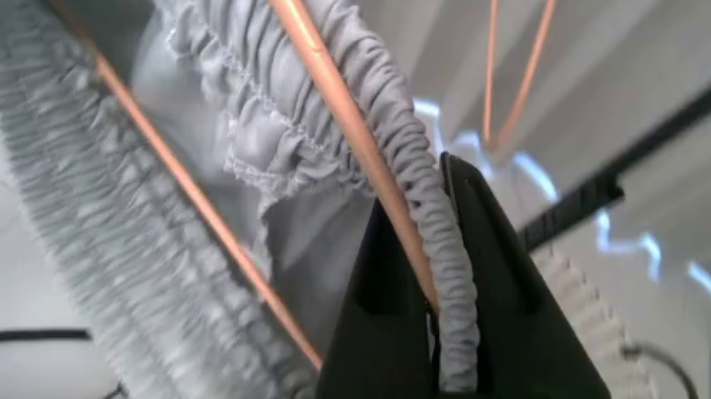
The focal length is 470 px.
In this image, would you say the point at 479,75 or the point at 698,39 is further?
the point at 479,75

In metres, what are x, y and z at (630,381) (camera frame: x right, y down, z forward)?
(0.447, 0.297, 0.727)

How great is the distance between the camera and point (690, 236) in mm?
1203

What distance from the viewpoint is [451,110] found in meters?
1.32

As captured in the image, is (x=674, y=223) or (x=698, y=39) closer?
(x=698, y=39)

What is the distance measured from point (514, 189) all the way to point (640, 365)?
739 millimetres

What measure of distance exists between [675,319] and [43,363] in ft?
5.24

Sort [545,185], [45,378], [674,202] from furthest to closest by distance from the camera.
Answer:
[545,185] > [674,202] > [45,378]

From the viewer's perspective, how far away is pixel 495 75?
3.780ft

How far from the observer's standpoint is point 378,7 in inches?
47.47

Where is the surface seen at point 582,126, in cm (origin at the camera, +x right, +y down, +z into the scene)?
(59.3, -19.1, 115.5)

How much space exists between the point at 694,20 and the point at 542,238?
62.9 centimetres

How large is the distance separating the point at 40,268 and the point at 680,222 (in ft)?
5.09

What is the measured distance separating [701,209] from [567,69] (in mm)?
524

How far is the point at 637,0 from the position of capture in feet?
2.78

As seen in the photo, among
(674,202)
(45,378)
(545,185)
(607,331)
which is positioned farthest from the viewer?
(545,185)

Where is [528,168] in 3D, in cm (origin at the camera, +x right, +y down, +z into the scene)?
(53.6, -9.9, 139.4)

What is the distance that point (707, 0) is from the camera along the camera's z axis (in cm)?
79.9

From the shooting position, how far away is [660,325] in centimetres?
129.1

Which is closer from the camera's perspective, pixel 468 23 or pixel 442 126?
pixel 468 23

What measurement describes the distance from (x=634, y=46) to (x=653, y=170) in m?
0.37

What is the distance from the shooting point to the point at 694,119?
387 mm

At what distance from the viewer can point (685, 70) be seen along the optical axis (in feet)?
3.00
